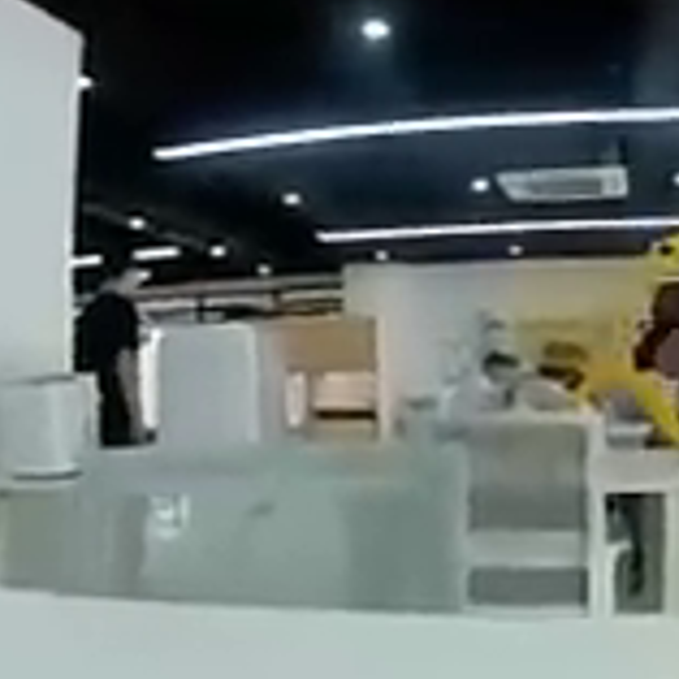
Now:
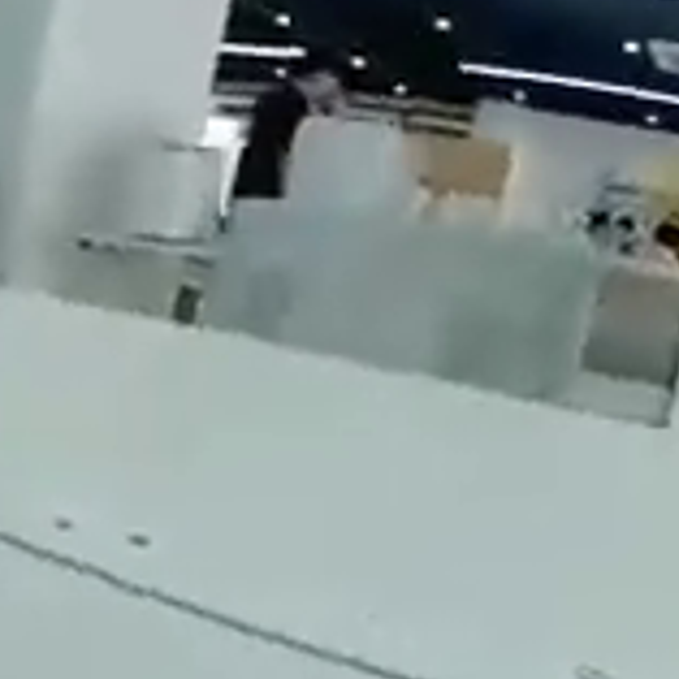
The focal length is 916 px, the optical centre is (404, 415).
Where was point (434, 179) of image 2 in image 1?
[306, 365]
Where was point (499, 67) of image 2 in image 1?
[354, 230]
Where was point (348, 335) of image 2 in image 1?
[220, 579]
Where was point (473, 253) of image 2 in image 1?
[331, 470]
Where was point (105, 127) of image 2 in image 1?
out of view
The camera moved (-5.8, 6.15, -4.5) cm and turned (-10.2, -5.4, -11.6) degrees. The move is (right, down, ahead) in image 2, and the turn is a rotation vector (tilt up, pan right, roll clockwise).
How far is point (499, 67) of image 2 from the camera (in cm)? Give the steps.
Same point in image 1: (354, 230)
Lens distortion: too large to triangulate
Depth ≈ 511.1 cm
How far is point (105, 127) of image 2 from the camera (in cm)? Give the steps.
Same point in image 1: out of view, so can't triangulate
Depth ≈ 295.9 cm
